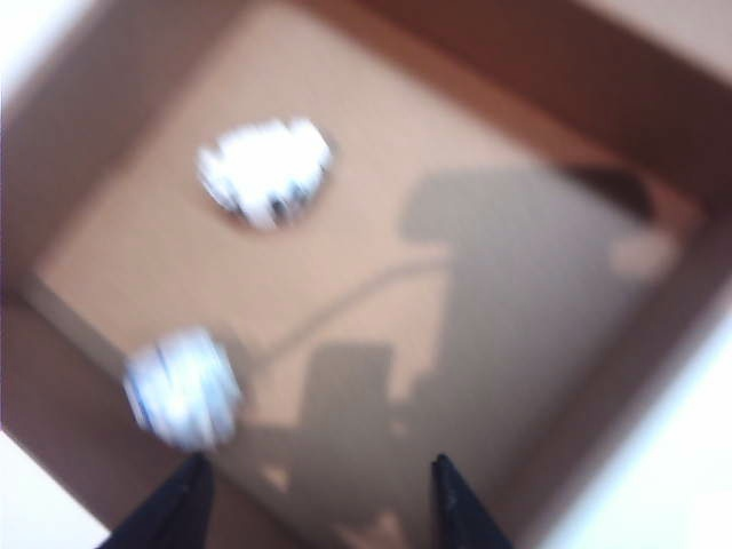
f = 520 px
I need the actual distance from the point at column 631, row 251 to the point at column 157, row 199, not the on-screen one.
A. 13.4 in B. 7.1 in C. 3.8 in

B. 7.1 in

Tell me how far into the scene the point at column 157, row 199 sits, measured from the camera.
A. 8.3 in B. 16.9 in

A. 8.3 in

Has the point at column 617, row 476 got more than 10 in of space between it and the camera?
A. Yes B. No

B. No

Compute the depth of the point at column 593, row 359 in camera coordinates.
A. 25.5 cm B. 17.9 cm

B. 17.9 cm

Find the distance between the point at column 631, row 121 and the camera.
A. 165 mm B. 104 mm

A. 165 mm

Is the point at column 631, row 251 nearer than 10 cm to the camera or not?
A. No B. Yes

A. No

